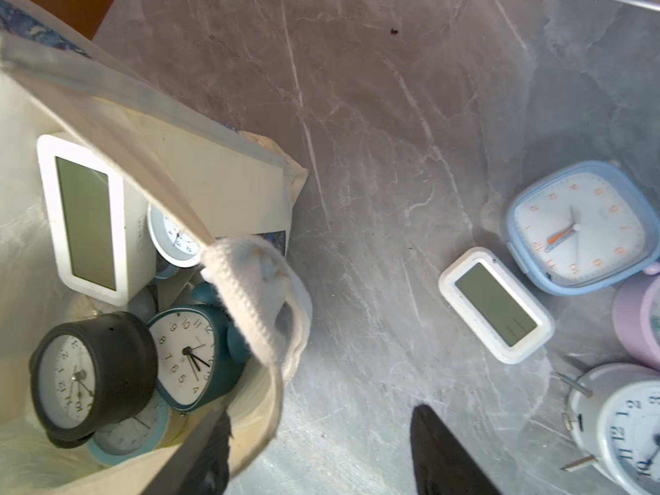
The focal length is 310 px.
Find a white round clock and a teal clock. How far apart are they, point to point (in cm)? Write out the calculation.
White round clock: at (659, 435), depth ≈ 21.8 cm
Teal clock: at (201, 347), depth ≈ 28.3 cm
Gap in the image plane ≈ 34.8 cm
Depth gap = 28.3 − 21.8 = 6.5 cm
Straight-line distance = √(gap in the image plane² + depth gap²) = √(34.8² + 6.5²) = 35.4 cm
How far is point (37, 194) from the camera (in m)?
0.28
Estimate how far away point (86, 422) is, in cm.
24.7
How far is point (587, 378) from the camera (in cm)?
25.7
